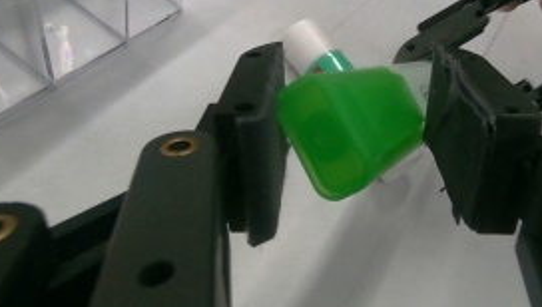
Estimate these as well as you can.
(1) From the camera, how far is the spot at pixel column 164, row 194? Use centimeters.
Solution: The distance from the camera to the spot at pixel column 164, row 194 is 7.1 cm.
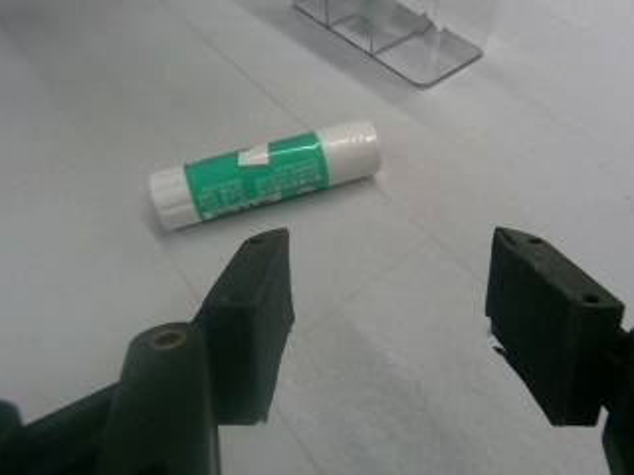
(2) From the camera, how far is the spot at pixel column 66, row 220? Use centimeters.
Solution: The distance from the camera to the spot at pixel column 66, row 220 is 19.8 cm.
